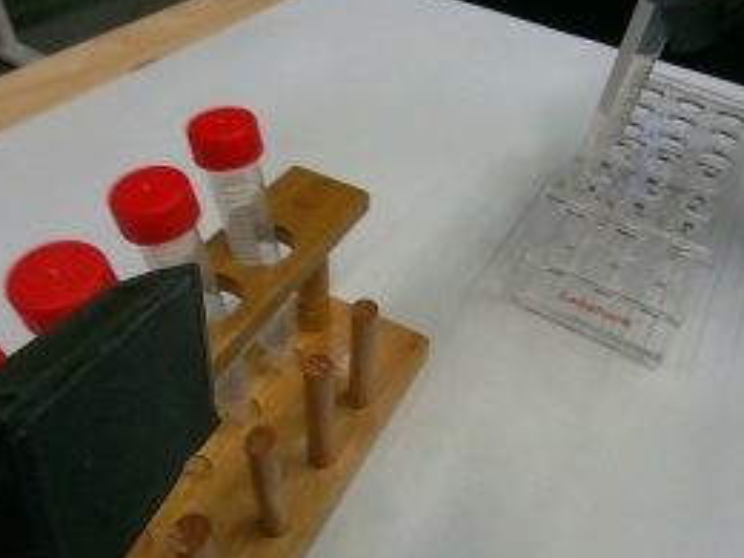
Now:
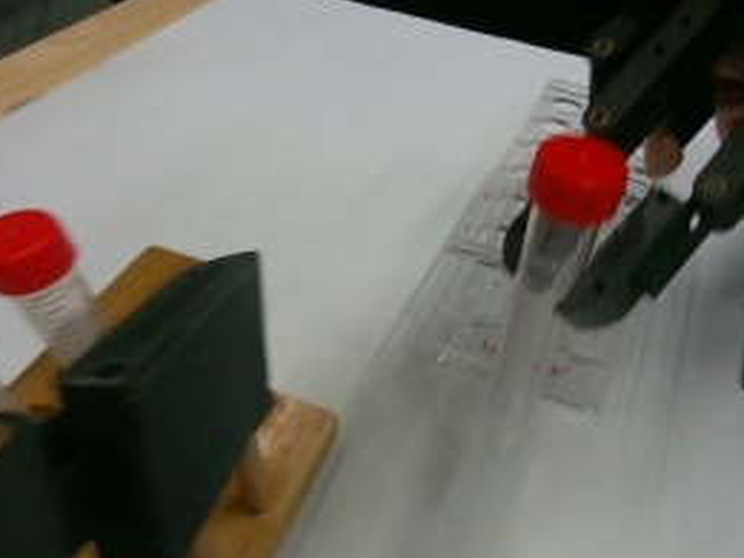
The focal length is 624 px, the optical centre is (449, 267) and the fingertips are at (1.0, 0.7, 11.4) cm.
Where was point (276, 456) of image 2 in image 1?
[376, 365]
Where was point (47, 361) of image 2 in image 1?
[221, 239]
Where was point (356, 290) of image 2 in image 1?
[446, 238]
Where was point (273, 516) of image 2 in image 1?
[373, 412]
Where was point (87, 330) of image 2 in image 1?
[261, 213]
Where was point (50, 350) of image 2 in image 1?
[224, 229]
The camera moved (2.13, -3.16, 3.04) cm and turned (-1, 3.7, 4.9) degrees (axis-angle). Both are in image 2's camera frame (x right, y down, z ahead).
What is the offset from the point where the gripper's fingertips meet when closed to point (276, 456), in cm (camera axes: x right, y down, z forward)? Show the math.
Match in image 1: (376, 365)
Lens distortion: small
With the camera's turn undone = (376, 365) rotated by (1, -3.7, -4.9) degrees = (343, 362)
Disparity in y = 362 − 456 = -94 px
Pixels from centre = 362 − 267 = 95 px
Depth = (focal length × move down − pixels from centre × move ahead) / disparity = (624 × (-3.16) − 95 × 3.04) / (-94) = (-1971.84 − 288.8) / (-94) = -2260.64 / (-94) = 24.0 cm
Right of the camera = (x − centre x) × depth / focal length = (276 − 449) × 24.0 / 624 = -6.7 cm
Down from the camera = (y − centre y) × depth / focal length = (456 − 267) × 24.0 / 624 = 7.3 cm
From the fingertips = (right, down, depth) − fingertips = (-6.7, 7.3, 24.0) − (1.0, 0.7, 11.4) = (-7.7, 6.6, 12.6) cm
Between the fingers? no
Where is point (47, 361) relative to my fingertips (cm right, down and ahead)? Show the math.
Match in image 1: (221, 239)
Lens distortion: small
With the camera's turn undone = (221, 239) rotated by (1, -3.7, -4.9) degrees = (172, 249)
Disparity in x = 172 − 47 = 125 px
Pixels from centre = 172 − 449 = -277 px
Depth = (focal length × move right − pixels from centre × move ahead) / disparity = (624 × 2.13 − (-277) × 3.04) / 125 = (1329.12 − (-842.08)) / 125 = 2171.2 / 125 = 17.4 cm
Right of the camera = (x − centre x) × depth / focal length = (47 − 449) × 17.4 / 624 = -11.2 cm
Down from the camera = (y − centre y) × depth / focal length = (361 − 267) × 17.4 / 624 = 2.6 cm
From the fingertips = (right, down, depth) − fingertips = (-11.2, 2.6, 17.4) − (1.0, 0.7, 11.4) = (-12.2, 1.9, 6.0) cm
Between the fingers? no
